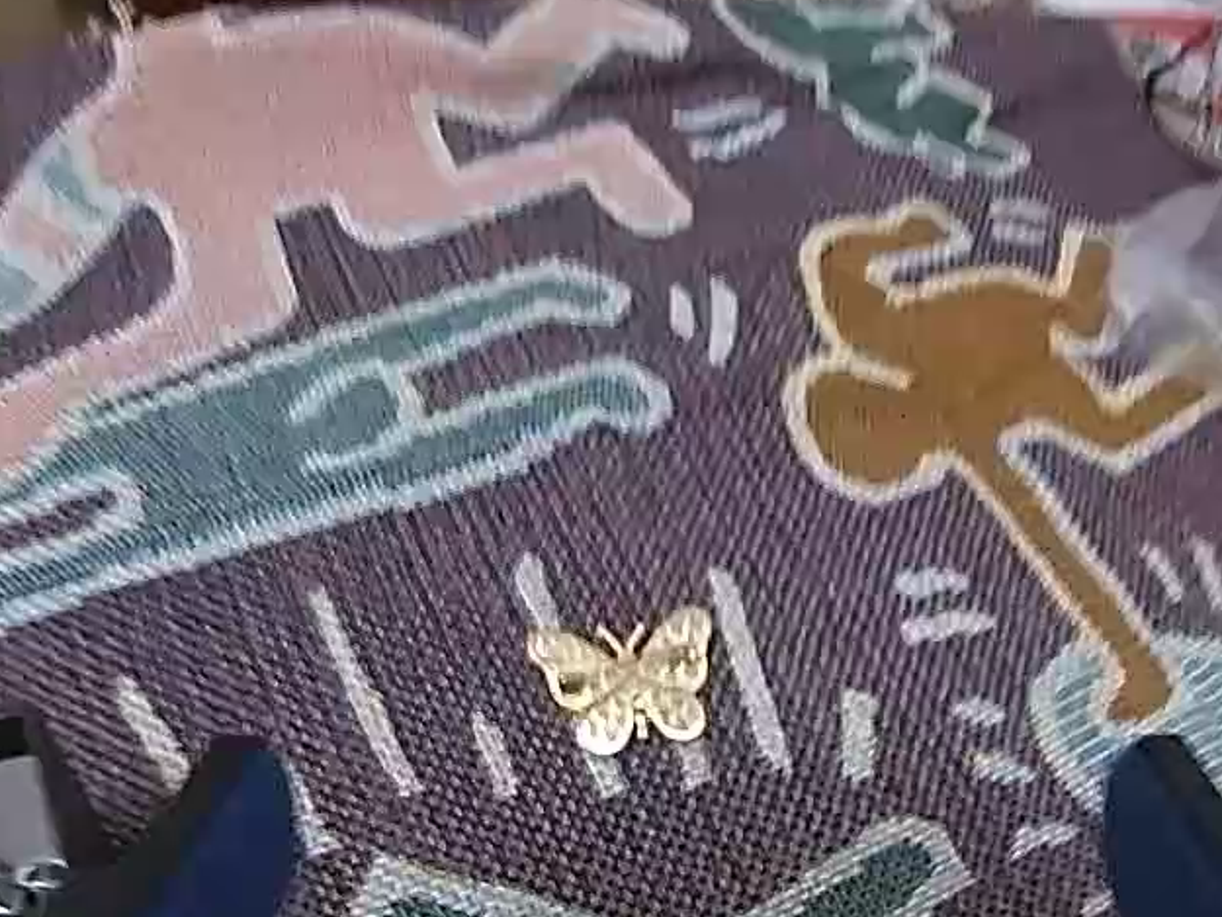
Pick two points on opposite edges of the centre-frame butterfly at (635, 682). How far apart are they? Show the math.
Real size ~ 3.7 cm
Edge pixels: (550, 695), (713, 672)
Size in the image = sqrt((713 - 550)**2 + (695 - 672)**2) = 165 px
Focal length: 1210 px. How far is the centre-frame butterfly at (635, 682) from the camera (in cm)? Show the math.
Distance = focal length * real size / size in the image = 1210 * 3.7 / 165 = 27.1 cm
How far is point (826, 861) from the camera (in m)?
0.24
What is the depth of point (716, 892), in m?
0.23
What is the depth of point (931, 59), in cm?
46.5
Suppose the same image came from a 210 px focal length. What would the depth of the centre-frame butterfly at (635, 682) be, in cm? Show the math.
Distance = focal length * real size / size in the image = 210 * 3.7 / 165 = 4.7 cm
